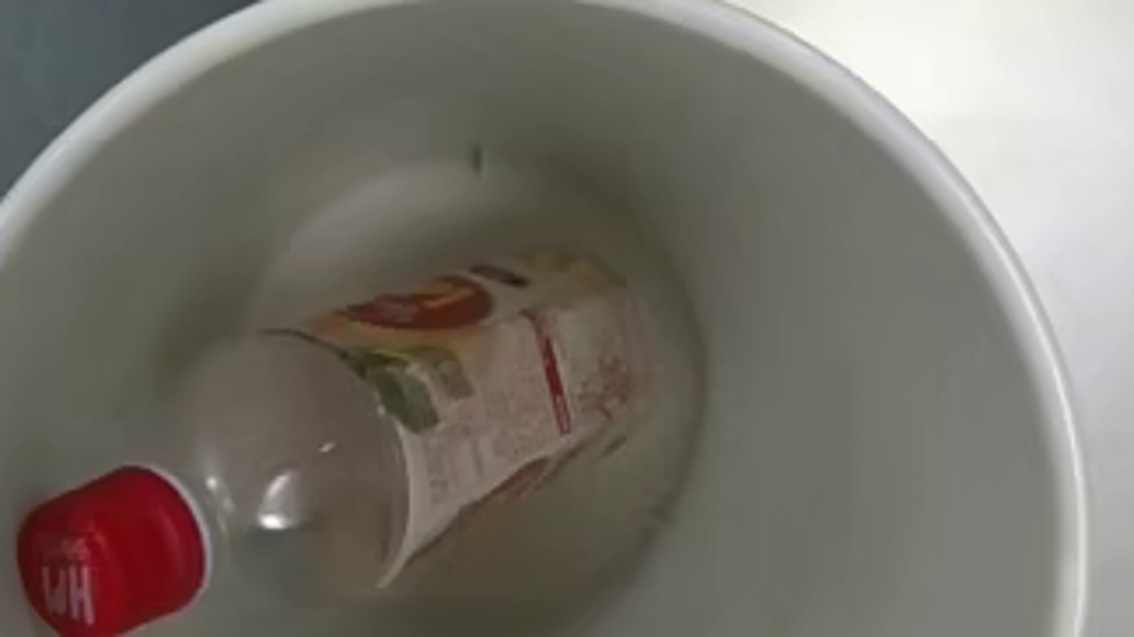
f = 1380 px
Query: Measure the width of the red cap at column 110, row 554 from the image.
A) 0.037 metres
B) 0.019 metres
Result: A
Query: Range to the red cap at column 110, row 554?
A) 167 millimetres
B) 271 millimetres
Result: B
